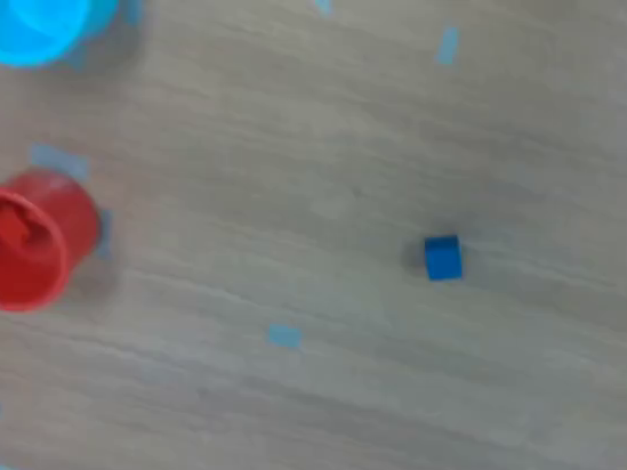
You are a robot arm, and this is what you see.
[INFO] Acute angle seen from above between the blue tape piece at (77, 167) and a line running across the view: 17 deg
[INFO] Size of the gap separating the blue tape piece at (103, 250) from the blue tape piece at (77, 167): 2.5 centimeters
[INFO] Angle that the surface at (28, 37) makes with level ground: 88 deg
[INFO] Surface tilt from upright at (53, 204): 7 deg
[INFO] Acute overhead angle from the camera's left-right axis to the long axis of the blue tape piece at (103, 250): 77 deg
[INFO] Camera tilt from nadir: 22 deg
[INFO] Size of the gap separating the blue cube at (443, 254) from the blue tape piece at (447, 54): 12.2 centimeters
